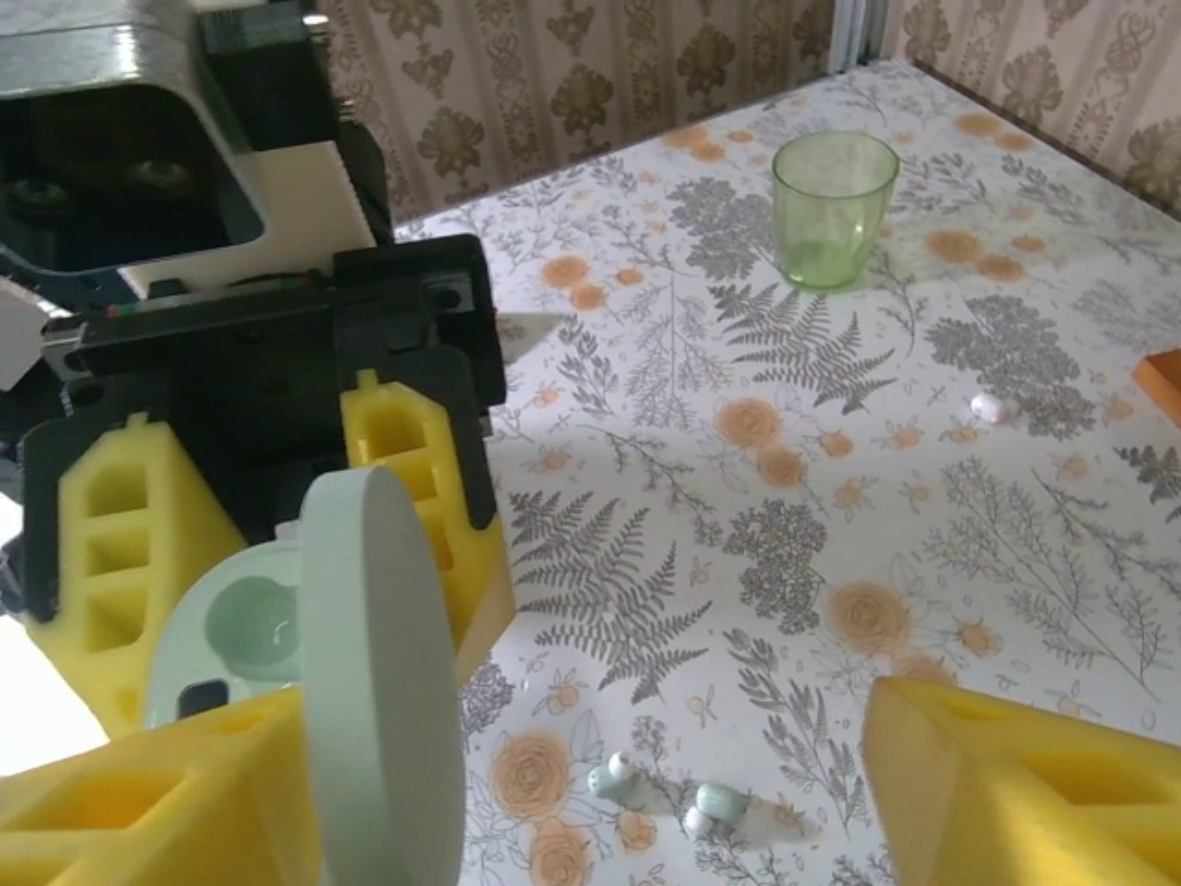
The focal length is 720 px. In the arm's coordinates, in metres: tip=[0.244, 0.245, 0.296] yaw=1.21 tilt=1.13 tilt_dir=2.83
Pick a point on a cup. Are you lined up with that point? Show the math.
Cup: at (835, 207)
Where the gripper would land if it went straight down: below the image
Offset right in the image ≈ 0.140 m
Offset up in the image ≈ 0.382 m
Image right, in the arm's axes = (cos(yaw), sin(yaw)) = (cos(1.21), sin(1.21)) = (0.353, 0.936)
Image up, in the arm's axes = (-sin(yaw), cos(yaw)) = (-0.936, 0.353)
Move = offset right × image right + offset up × image up = 0.140 × (0.353, 0.936) + 0.382 × (-0.936, 0.353) = (-0.308, 0.266) m
New position = tip + move = (0.244, 0.245) + (-0.308, 0.266) = (-0.064, 0.511) m
Length of the move = √((-0.308)² + 0.266²) = 0.407 m
Lined up (within 0.02 m)? 0.407 ≥ 0.02, so no
